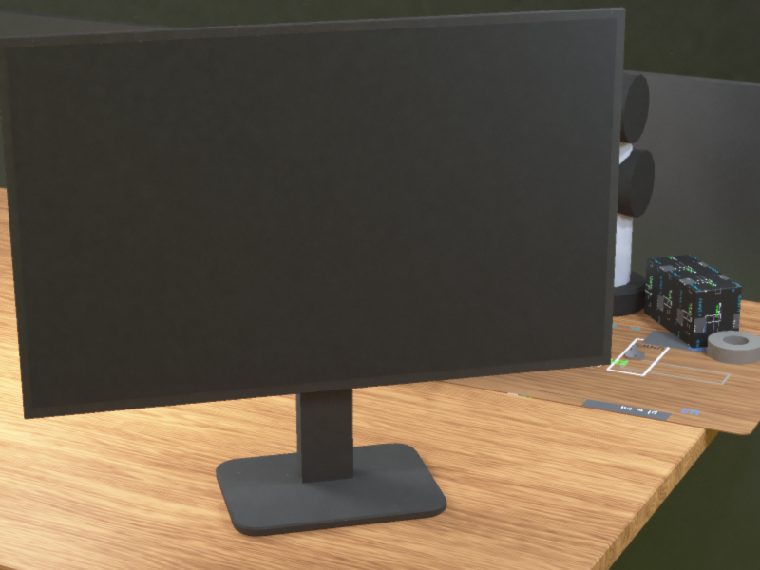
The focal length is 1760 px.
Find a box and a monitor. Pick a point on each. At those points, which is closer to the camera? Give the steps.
Box: at (691, 298), depth ≈ 220.5 cm
Monitor: at (312, 226), depth ≈ 173.1 cm
Comparison: 173.1 < 220.5
Closer to the camera: monitor
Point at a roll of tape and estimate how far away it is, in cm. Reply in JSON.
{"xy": [733, 347], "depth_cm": 216.7}
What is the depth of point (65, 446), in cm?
194.5
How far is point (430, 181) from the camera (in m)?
1.75
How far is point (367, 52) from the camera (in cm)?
168.8
